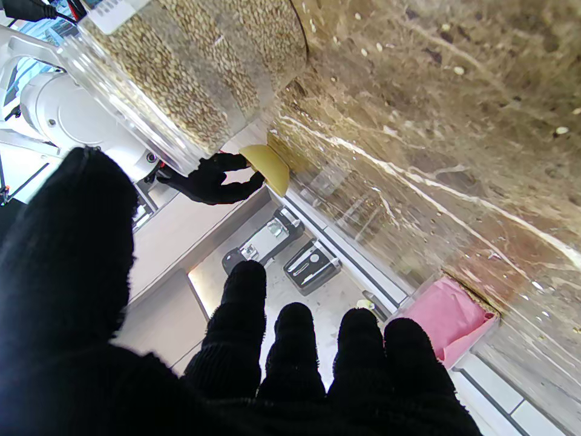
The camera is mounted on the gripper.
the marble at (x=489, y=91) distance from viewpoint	10 centimetres.
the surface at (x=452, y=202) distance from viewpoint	17 centimetres.
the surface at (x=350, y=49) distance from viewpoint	14 centimetres.
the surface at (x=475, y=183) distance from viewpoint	14 centimetres.
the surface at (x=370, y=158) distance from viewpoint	21 centimetres.
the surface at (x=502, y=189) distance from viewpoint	13 centimetres.
